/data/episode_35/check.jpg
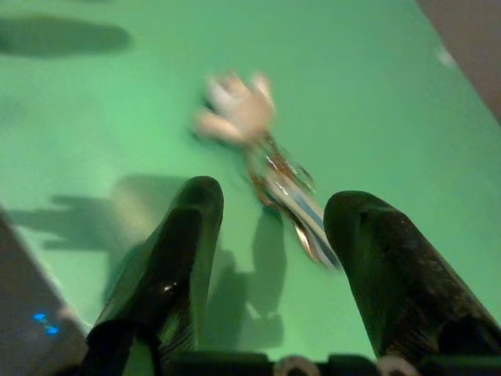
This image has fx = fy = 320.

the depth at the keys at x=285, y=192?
Approx. 169 millimeters
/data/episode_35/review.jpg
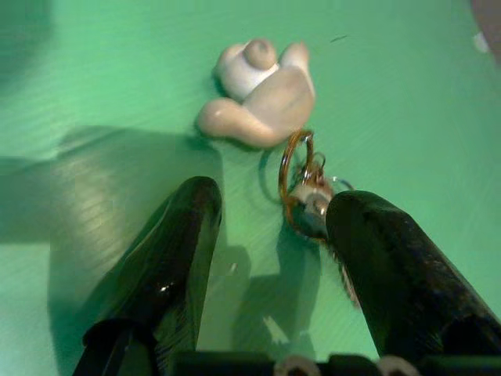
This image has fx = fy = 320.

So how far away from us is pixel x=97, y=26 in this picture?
Approx. 105 millimeters
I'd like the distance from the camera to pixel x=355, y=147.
Approx. 161 millimeters
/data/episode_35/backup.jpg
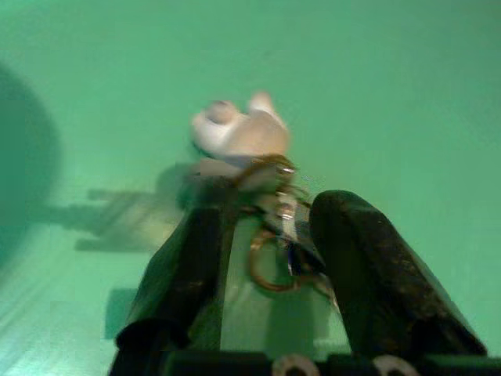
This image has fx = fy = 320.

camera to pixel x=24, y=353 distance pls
Approx. 93 millimeters
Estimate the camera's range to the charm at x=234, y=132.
Approx. 125 millimeters
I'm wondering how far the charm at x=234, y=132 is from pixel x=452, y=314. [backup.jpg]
Approx. 91 millimeters
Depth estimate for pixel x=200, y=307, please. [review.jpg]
Approx. 78 millimeters
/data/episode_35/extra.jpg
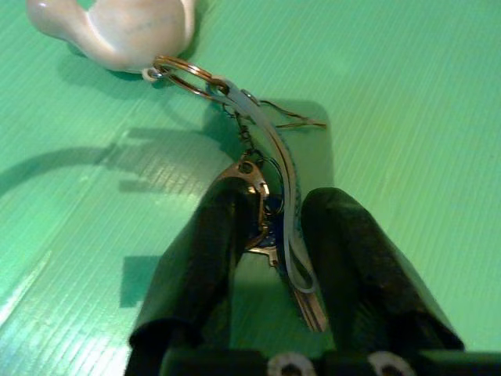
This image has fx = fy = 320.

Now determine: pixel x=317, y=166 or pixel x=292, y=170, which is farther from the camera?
Pixel x=317, y=166
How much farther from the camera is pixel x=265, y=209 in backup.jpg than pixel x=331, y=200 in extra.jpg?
31 millimeters
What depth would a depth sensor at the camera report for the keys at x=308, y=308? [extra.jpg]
Approx. 100 millimeters
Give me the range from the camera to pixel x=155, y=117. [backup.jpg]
Approx. 136 millimeters
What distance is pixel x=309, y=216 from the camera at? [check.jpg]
Approx. 169 millimeters
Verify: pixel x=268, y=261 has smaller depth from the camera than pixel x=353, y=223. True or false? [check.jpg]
False
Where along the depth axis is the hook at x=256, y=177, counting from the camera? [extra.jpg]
Approx. 106 millimeters
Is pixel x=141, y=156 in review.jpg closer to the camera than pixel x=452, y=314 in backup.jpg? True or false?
False
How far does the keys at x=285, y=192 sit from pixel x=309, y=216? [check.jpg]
Approx. 18 millimeters
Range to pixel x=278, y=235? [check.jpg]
Approx. 167 millimeters
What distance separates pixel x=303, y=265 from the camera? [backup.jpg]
Approx. 115 millimeters
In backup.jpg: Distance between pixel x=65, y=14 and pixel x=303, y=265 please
Approx. 157 millimeters
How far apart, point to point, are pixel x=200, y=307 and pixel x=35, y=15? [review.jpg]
Approx. 99 millimeters
